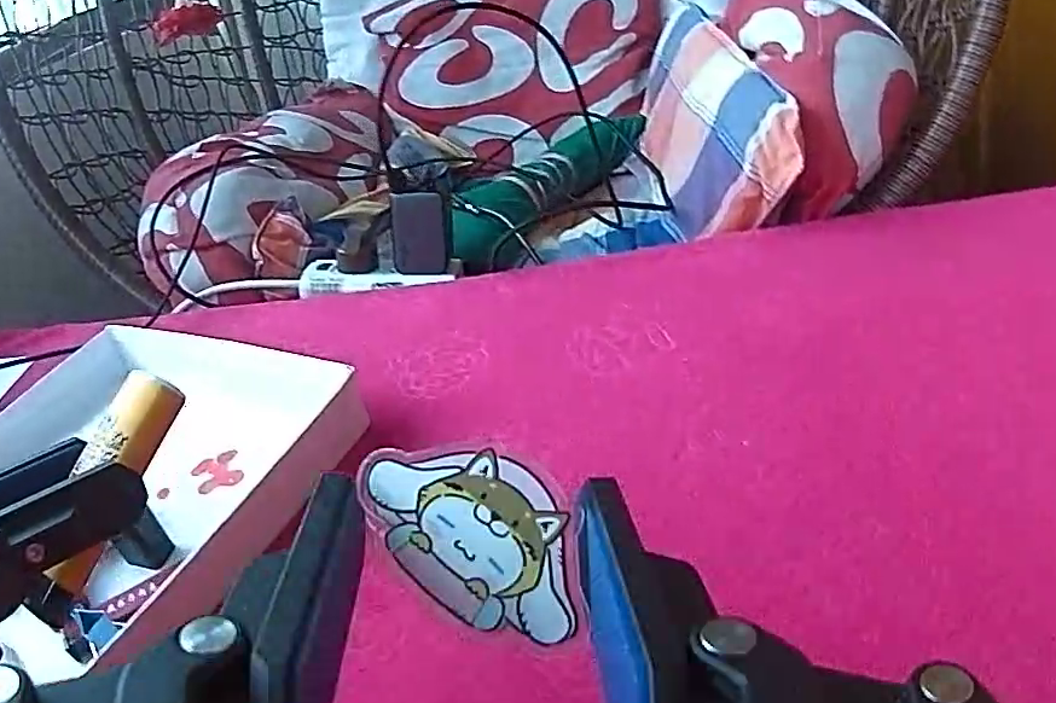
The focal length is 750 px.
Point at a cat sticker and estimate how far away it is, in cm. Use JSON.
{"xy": [476, 536], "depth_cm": 10.9}
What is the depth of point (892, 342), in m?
0.34
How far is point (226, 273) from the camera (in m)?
0.61
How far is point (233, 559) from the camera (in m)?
0.32
